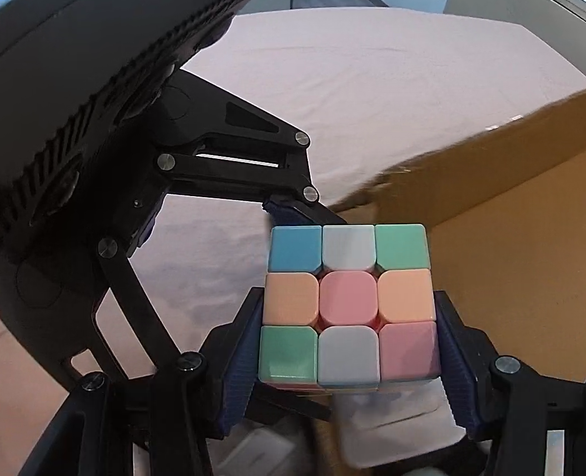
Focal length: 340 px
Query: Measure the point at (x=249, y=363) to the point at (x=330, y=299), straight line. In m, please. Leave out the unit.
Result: 0.033
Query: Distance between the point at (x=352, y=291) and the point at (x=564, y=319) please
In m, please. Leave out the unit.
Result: 0.193
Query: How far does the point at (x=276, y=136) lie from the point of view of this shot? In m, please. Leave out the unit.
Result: 0.133
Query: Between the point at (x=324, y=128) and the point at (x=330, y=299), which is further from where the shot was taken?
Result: point at (x=324, y=128)
